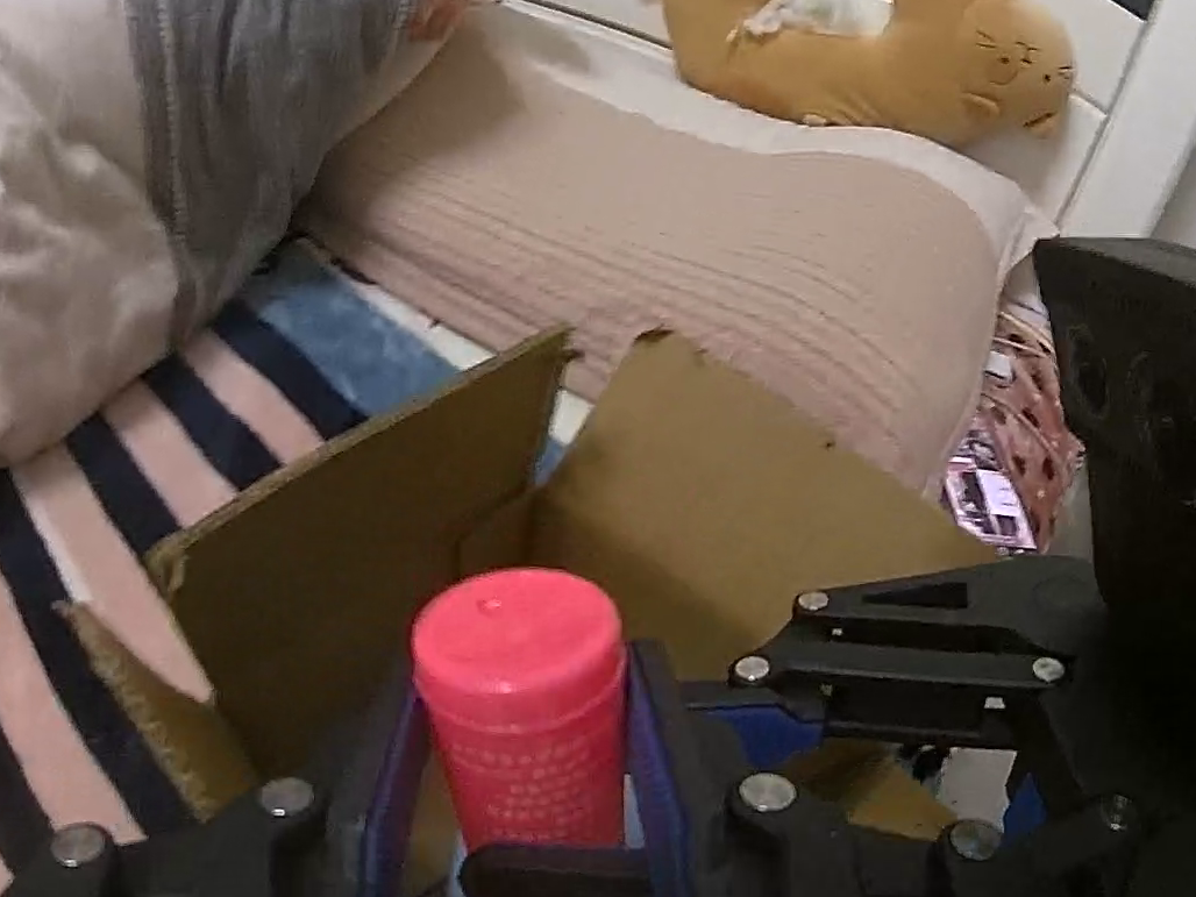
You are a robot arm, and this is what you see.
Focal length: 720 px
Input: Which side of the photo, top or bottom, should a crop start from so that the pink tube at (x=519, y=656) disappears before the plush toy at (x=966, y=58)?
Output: Bottom.
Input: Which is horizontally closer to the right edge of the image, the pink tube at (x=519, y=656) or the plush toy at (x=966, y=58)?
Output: The plush toy.
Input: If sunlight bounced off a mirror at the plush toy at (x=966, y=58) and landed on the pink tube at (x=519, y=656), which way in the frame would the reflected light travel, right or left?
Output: Left.
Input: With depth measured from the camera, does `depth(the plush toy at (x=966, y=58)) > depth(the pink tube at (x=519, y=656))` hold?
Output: Yes.
